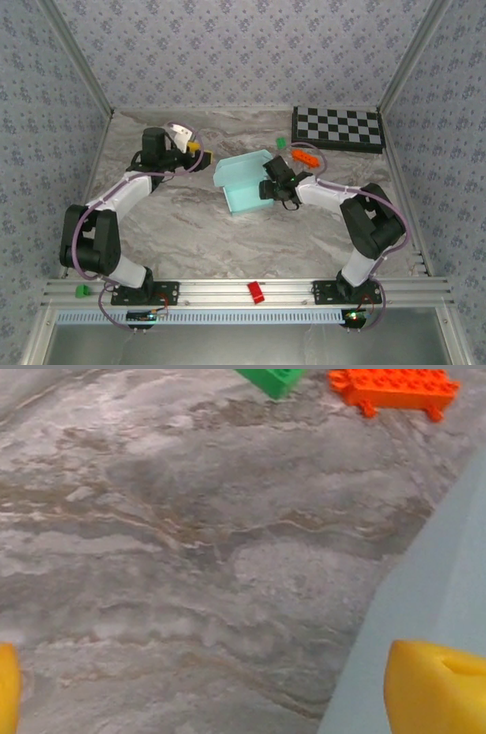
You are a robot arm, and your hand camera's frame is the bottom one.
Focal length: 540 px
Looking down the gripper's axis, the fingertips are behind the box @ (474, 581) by 64 millimeters.
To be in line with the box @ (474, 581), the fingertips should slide 83 millimeters to the right.
